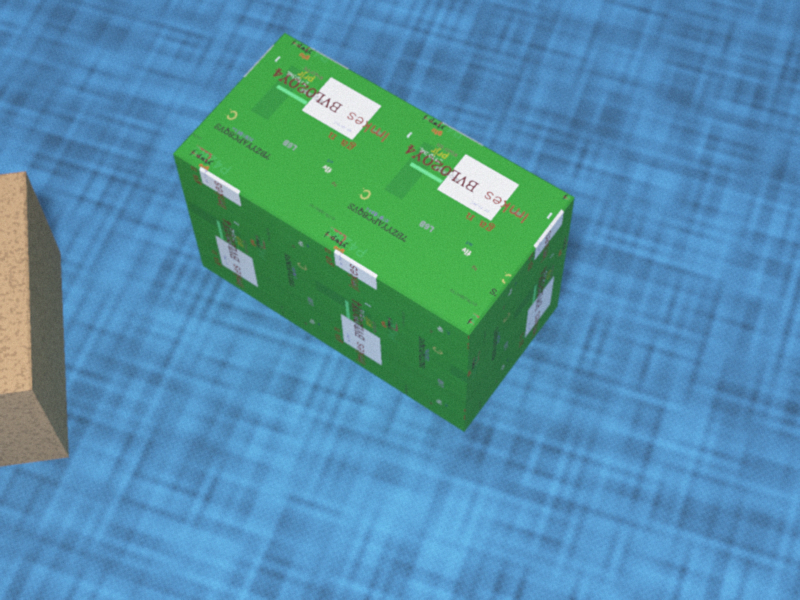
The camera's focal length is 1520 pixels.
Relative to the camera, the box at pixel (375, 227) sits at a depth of 19 inches.
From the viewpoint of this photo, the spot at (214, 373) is 22 inches away.
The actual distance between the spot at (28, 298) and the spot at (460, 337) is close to 6 inches.
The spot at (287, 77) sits 20 inches from the camera.
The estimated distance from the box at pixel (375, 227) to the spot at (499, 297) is 2 inches.
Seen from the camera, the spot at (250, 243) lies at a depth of 21 inches.
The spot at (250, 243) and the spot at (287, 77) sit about 2 inches from each other.
